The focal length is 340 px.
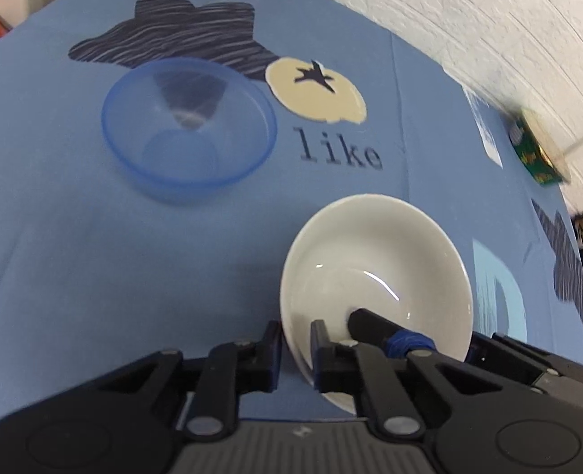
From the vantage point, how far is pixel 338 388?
9.6cm

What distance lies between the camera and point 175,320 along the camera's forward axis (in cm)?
16.6

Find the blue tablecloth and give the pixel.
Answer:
[47, 262]

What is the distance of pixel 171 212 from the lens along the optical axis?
191mm

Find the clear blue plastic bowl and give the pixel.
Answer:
[187,136]

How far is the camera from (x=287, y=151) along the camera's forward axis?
0.25m

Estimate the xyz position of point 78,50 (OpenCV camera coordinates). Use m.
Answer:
(-0.184, -0.159, 0.211)

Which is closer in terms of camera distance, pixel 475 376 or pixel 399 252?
pixel 475 376

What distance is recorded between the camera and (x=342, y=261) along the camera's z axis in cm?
18.6

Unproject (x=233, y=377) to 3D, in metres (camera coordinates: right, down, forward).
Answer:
(-0.015, 0.036, 0.081)

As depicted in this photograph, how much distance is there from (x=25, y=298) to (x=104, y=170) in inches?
3.61

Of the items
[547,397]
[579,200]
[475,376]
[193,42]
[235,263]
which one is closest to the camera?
[547,397]

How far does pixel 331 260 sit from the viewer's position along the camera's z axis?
183 millimetres

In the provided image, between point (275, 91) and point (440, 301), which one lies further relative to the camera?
point (275, 91)

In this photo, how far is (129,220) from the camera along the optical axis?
0.18 m

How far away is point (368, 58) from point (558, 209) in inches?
17.51

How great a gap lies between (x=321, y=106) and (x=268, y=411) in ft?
0.82

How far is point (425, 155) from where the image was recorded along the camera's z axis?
32.8cm

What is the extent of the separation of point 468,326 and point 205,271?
14.8 centimetres
